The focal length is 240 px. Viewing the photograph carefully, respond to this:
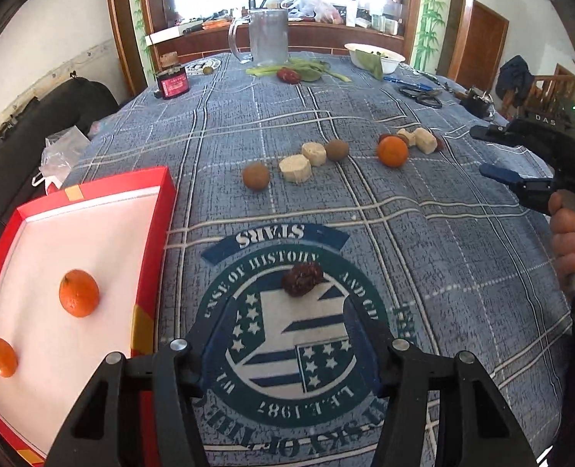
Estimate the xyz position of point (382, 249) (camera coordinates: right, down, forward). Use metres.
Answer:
(0.069, 0.012, 0.163)

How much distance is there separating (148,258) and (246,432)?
118 mm

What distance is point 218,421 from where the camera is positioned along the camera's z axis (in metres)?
0.096

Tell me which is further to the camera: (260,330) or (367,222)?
(367,222)

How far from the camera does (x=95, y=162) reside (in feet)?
0.783

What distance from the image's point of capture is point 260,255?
16.1 cm

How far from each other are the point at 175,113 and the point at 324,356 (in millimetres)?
367

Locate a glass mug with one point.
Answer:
[268, 37]

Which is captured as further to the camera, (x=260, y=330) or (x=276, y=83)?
(x=276, y=83)

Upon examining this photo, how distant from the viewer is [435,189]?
8.00 inches

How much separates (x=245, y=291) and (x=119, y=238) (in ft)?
0.391

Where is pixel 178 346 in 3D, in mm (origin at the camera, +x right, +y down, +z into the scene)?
(-39, 40, 71)

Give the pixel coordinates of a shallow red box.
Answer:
(160,223)

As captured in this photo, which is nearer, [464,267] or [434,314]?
[434,314]

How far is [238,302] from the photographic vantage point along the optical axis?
0.141 metres

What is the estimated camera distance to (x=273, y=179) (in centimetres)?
20.7

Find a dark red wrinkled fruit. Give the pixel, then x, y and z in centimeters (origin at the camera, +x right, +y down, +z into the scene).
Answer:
(302,280), at (0.9, 2.8, 14.3)

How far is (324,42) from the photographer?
0.727 meters

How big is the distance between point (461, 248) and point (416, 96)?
13.89 inches

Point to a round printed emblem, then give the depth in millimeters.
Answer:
(293,338), 128 millimeters

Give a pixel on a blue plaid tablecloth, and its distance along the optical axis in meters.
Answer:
(427,246), 0.159 meters

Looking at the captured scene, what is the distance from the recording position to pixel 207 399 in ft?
0.341

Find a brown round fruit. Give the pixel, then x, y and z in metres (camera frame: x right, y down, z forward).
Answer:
[256, 175], at (-0.025, -0.047, 0.187)
